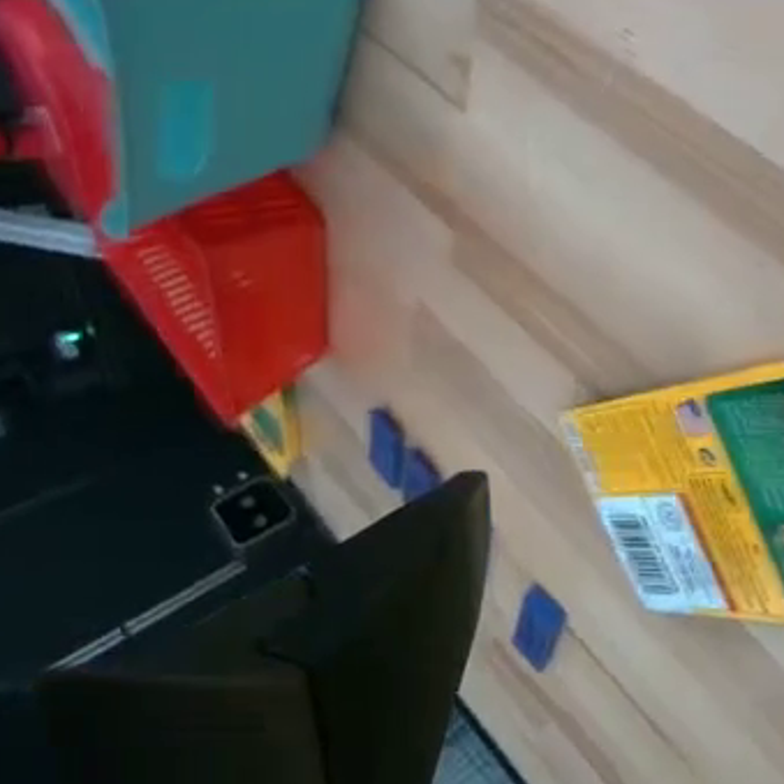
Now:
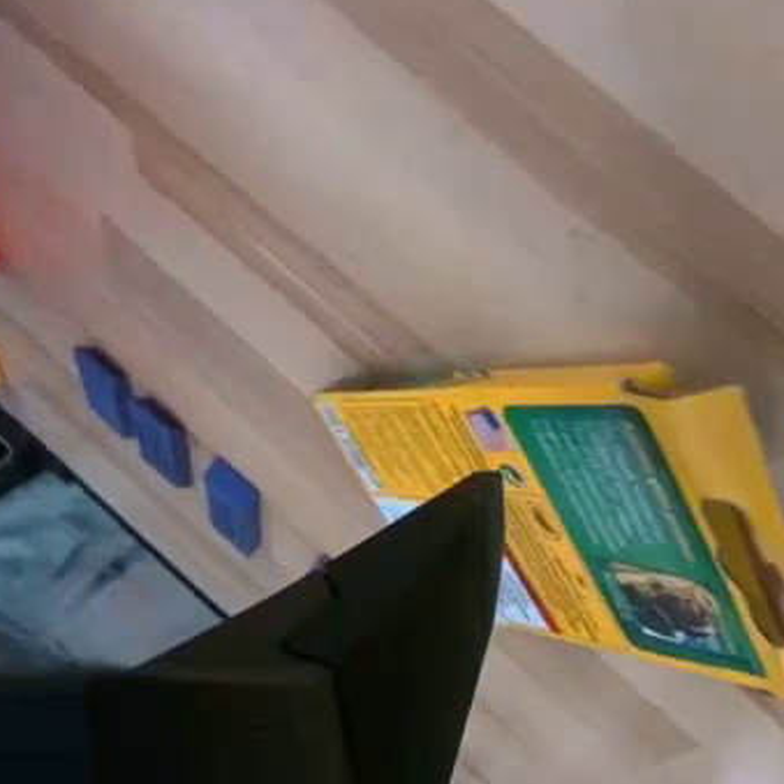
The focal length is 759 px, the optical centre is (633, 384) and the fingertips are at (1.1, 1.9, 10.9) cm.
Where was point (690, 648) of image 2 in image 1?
out of view
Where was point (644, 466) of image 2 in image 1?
out of view
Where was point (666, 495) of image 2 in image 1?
out of view
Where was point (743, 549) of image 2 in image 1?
out of view
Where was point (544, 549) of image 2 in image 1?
[728, 523]
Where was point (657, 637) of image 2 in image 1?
out of view
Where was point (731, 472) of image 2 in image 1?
out of view
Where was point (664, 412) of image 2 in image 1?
out of view
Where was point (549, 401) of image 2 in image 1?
[738, 384]
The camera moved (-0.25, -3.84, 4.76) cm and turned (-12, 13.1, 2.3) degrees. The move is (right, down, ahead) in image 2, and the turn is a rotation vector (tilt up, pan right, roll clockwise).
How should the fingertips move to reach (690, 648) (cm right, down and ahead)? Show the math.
Match in image 1: out of view, so can't triangulate
Depth by eye ≈ 14.1 cm
Right of the camera = (x - centre x) × depth / focal length = (690 - 633) × 14.1 / 759 = 1.1 cm
Down from the camera = (y - centre y) × depth / focal length = (648 - 384) × 14.1 / 759 = 4.9 cm
Offset = (right, down, depth) - fingertips = (1.1, 4.9, 14.1) - (1.1, 1.9, 10.9) = (0.0, 3.0, 3.2) cm
Would closing now pinch that exact spot? no
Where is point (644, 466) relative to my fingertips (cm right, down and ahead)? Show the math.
Match in image 1: out of view, so can't triangulate
Depth by eye ≈ 12.0 cm
Right of the camera = (x - centre x) × depth / focal length = (644 - 633) × 12.0 / 759 = 0.2 cm
Down from the camera = (y - centre y) × depth / focal length = (466 - 384) × 12.0 / 759 = 1.3 cm
Offset = (right, down, depth) - fingertips = (0.2, 1.3, 12.0) - (1.1, 1.9, 10.9) = (-0.9, -0.6, 1.1) cm
Would closing now pinch that exact spot? maybe
